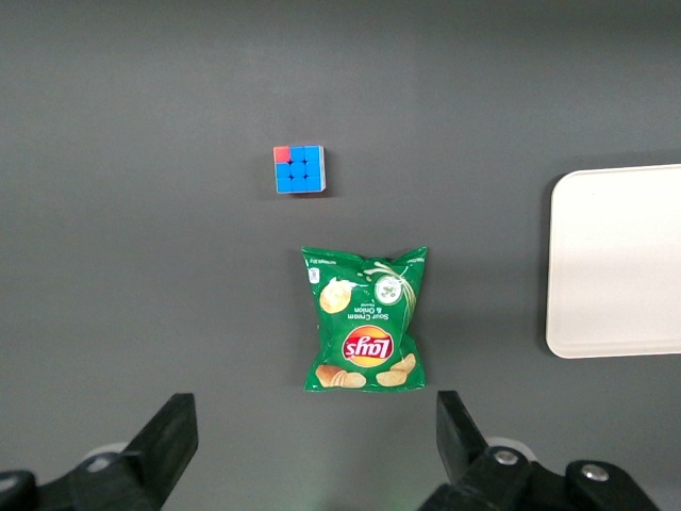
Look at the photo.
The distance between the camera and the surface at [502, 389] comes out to 60.5 centimeters.
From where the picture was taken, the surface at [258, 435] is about 62.6 centimeters away.
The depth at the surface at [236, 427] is 62.4 centimeters.
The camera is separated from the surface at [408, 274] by 53.3 centimeters.
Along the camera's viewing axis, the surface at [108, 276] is 57.4 centimeters out.
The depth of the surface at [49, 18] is 50.3 centimeters.
